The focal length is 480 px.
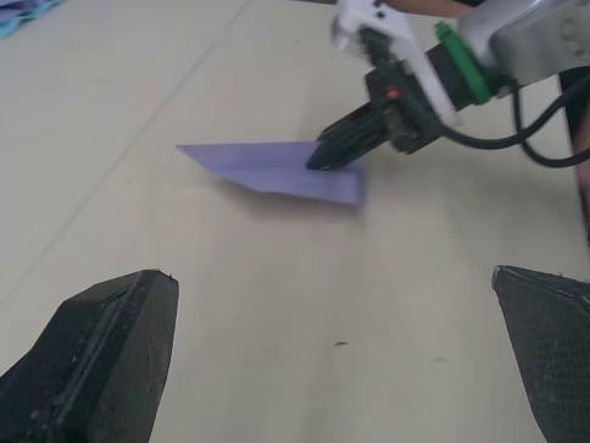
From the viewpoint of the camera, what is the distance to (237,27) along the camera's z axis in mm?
652

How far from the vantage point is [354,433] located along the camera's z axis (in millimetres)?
252

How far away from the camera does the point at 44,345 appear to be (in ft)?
0.207

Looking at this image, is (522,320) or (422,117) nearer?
(522,320)

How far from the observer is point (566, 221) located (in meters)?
0.363

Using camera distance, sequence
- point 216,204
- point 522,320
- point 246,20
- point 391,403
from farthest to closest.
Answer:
point 246,20 > point 216,204 > point 391,403 > point 522,320

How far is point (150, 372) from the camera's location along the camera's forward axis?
79 mm

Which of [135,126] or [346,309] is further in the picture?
[135,126]

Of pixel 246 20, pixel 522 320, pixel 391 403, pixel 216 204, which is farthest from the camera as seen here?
pixel 246 20

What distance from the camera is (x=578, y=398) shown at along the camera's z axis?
0.233 feet

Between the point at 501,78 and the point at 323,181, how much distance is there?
14.4cm

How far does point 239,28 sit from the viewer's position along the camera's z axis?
648 millimetres

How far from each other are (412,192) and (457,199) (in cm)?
3.6

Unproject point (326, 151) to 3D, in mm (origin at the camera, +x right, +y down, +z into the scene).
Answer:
(24, -54, 377)

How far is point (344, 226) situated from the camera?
14.37 inches

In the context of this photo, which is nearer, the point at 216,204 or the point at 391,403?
the point at 391,403

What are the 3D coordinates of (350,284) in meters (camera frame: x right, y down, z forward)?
(0.038, 0.043, 0.327)

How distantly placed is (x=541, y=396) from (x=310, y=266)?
260 millimetres

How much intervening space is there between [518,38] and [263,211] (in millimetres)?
210

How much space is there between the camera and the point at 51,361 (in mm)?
61

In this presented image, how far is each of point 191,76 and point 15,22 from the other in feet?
0.831

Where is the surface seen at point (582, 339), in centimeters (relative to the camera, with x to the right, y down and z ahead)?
(4.3, 1.8, 7.0)
